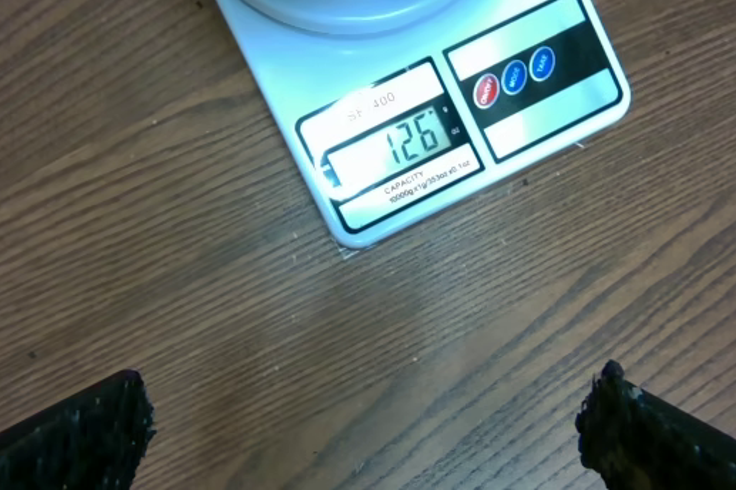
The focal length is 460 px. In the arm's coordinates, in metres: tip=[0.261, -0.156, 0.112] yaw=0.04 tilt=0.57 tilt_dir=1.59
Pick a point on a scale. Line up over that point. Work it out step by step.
Scale: pixel (436, 77)
Spot straight below the gripper: (370, 337)
Error right in the image ≈ 0.028 m
Error up in the image ≈ 0.115 m
Image right, in the arm's axes = (cos(yaw), sin(yaw)) = (cos(0.04), sin(0.04)) = (0.999, 0.040)
Image up, in the arm's axes = (-sin(yaw), cos(yaw)) = (-0.040, 0.999)
Move = error right × image right + error up × image up = 0.028 × (0.999, 0.040) + 0.115 × (-0.040, 0.999) = (0.023, 0.116) m
Goal = tip + move = (0.261, -0.156) + (0.023, 0.116) = (0.284, -0.040) m
Distance to move = √(0.023² + 0.116²) = 0.118 m
Lined up before moving (within 0.02 m)? 0.118 ≥ 0.02, so no
